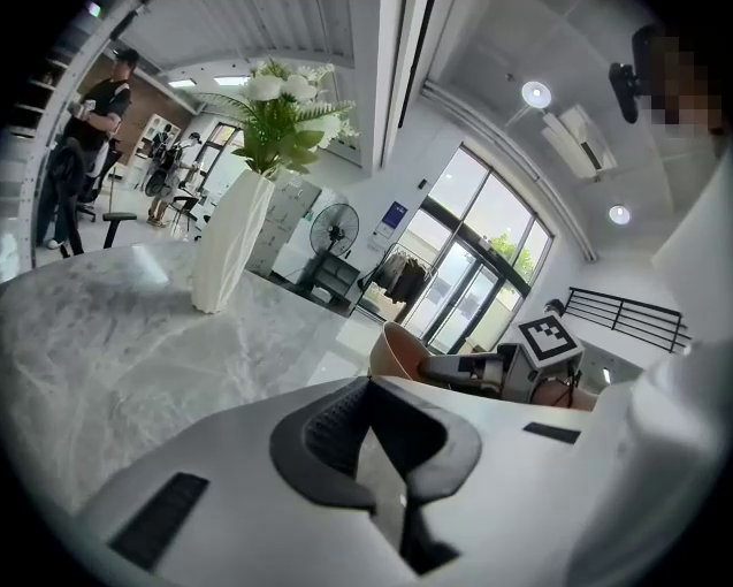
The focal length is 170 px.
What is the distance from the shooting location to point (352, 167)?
286.3cm

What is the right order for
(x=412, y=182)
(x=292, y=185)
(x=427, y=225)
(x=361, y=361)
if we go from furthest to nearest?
(x=427, y=225)
(x=412, y=182)
(x=292, y=185)
(x=361, y=361)

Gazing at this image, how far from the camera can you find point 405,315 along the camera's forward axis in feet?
11.910

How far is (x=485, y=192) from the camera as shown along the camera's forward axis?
10.383 feet

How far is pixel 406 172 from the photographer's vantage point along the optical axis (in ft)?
9.480

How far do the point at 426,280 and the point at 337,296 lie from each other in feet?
6.054

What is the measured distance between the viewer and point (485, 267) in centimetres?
349.5

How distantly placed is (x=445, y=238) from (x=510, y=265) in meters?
1.796

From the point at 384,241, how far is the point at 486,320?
10.038ft

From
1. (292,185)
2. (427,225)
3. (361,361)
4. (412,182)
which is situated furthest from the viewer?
(427,225)

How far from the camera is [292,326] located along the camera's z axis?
0.337m

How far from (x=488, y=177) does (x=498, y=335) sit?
3.836 m

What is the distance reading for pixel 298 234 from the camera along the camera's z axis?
2.646 m

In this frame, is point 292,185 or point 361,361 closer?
point 361,361

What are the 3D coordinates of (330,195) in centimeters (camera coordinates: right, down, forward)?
(-61.4, -169.6, 272.5)

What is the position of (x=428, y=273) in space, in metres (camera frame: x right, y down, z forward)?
(1.265, -0.411, 3.412)

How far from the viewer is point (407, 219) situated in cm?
305.0

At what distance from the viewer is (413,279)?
9.678ft

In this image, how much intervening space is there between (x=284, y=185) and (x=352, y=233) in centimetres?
147.5

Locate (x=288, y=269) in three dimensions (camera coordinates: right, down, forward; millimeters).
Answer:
(-1270, -383, 2670)

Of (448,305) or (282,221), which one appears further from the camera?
(448,305)

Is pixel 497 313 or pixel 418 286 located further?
pixel 497 313

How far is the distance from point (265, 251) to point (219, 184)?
7.657ft
